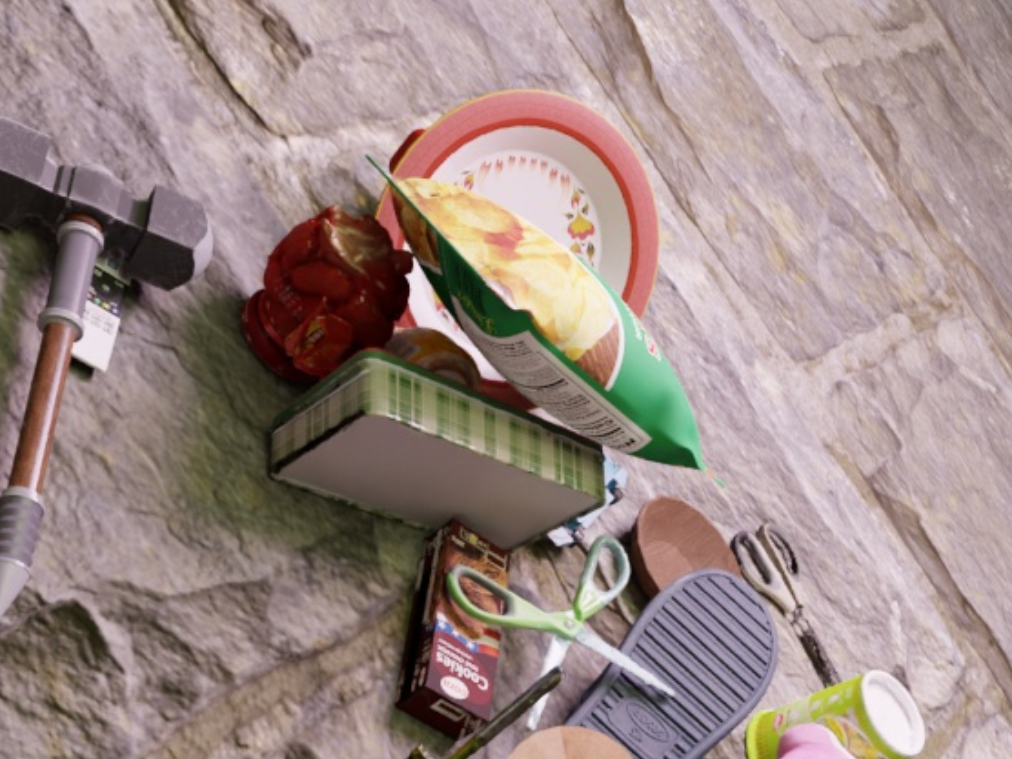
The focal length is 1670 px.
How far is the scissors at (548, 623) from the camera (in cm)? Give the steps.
Edges: (447, 573), (678, 695)
Real span across the line of sight ≈ 17.0 cm
Span in pixels = √((678 - 447)² + (695 - 573)²) = 261 px
Distance = focal length × real span / span in pixels = 1670 × 17.0 / 261 = 108.8 cm
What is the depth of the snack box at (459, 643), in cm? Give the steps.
Edges: (471, 532), (441, 732)
Real span across the line of sight ≈ 13.2 cm
Span in pixels = √((471 - 441)² + (732 - 532)²) = 202 px
Distance = focal length × real span / span in pixels = 1670 × 13.2 / 202 = 109.1 cm
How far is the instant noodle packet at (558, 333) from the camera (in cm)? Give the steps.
Edges: (368, 157), (680, 467)
Real span across the line of sight ≈ 28.8 cm
Span in pixels = √((680 - 368)² + (467 - 157)²) = 440 px
Distance = focal length × real span / span in pixels = 1670 × 28.8 / 440 = 109.3 cm
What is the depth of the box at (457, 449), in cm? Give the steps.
Edges: (294, 404), (599, 506)
Real span across the line of sight ≈ 20.9 cm
Span in pixels = √((599 - 294)² + (506 - 404)²) = 322 px
Distance = focal length × real span / span in pixels = 1670 × 20.9 / 322 = 108.4 cm
